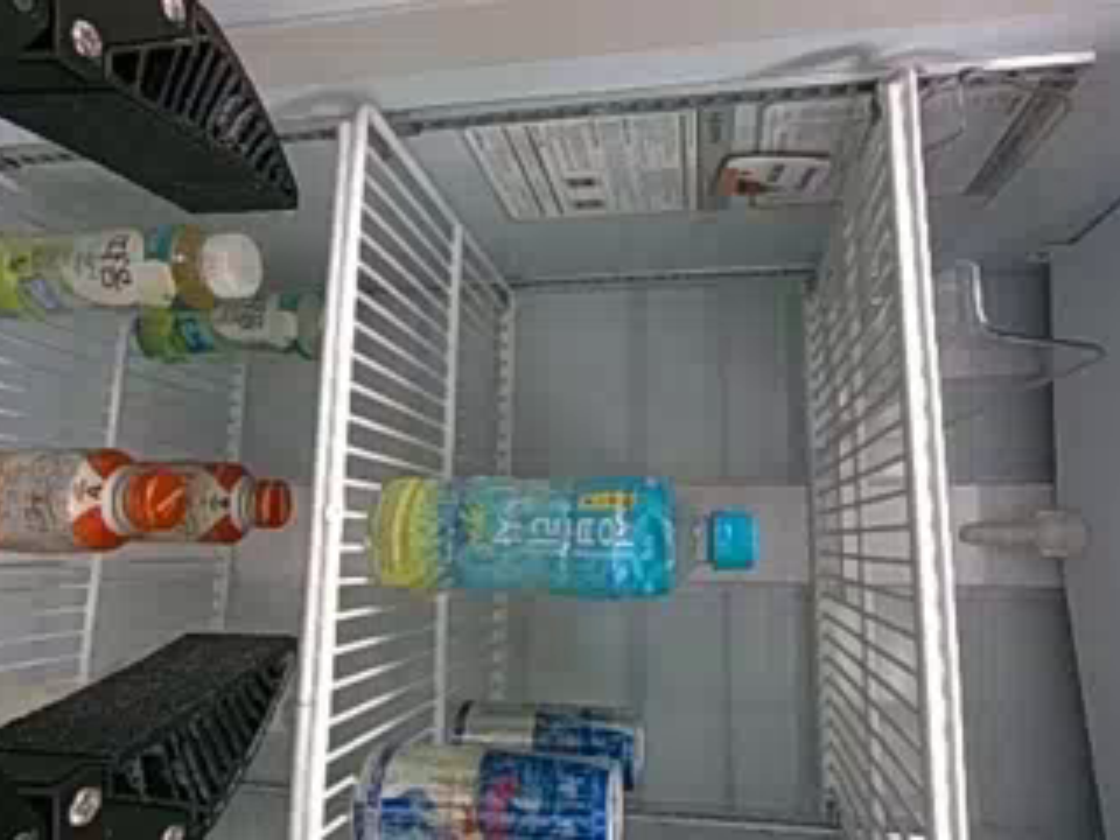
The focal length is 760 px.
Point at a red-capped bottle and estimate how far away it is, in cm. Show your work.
Position in the image: (40, 498)
Edges: (70, 453), (70, 551)
Apparent size = 551 - 453 = 98 px
Real size ≈ 6.0 cm
Depth = focal length * real size / apparent size = 760 * 6.0 / 98 = 46.5 cm
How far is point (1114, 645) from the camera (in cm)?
53.6
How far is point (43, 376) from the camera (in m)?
0.563
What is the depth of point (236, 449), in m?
0.762
